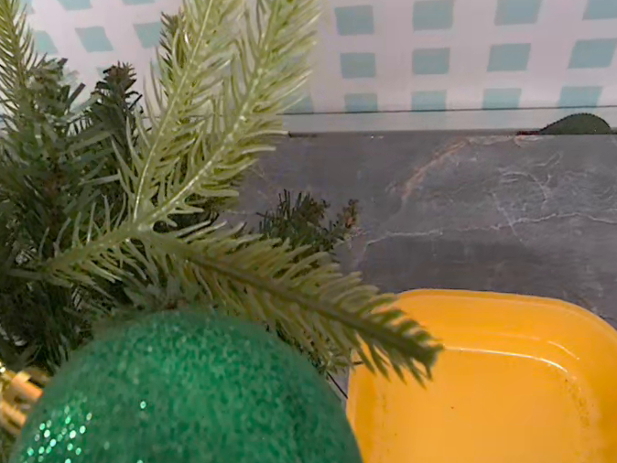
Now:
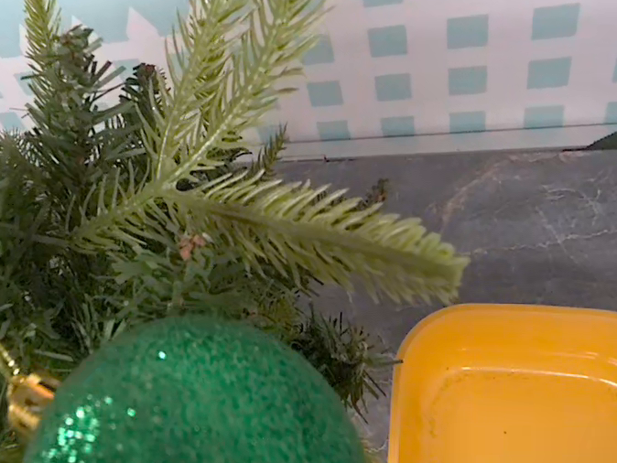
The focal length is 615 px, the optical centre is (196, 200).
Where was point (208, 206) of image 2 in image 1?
[186, 252]
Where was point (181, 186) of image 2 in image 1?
[159, 228]
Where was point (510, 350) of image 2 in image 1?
[461, 331]
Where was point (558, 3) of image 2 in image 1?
out of view
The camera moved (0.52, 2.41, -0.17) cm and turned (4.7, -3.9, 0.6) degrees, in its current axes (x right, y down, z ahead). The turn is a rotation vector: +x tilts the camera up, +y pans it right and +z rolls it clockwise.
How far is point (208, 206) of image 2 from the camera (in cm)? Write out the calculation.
In image 1: (186, 252)
Lens distortion: small
With the camera's turn undone = (186, 252) rotated by (-4.7, 3.9, -0.6) degrees = (229, 303)
Disparity in y = 303 - 206 = 97 px
Pixels from centre = 303 - 200 = 103 px
Depth = (focal length * move down - pixels from centre * move ahead) / disparity = (615 * 2.41 - 103 * (-0.17)) / 97 = (1482.15 - (-17.51)) / 97 = 1499.66 / 97 = 15.5 cm
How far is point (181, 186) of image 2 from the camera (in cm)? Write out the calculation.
In image 1: (159, 228)
Lens distortion: small
With the camera's turn undone = (159, 228) rotated by (-4.7, 3.9, -0.6) degrees = (201, 279)
Disparity in y = 279 - 186 = 93 px
Pixels from centre = 279 - 200 = 79 px
Depth = (focal length * move down - pixels from centre * move ahead) / disparity = (615 * 2.41 - 79 * (-0.17)) / 93 = (1482.15 - (-13.43)) / 93 = 1495.58 / 93 = 16.1 cm
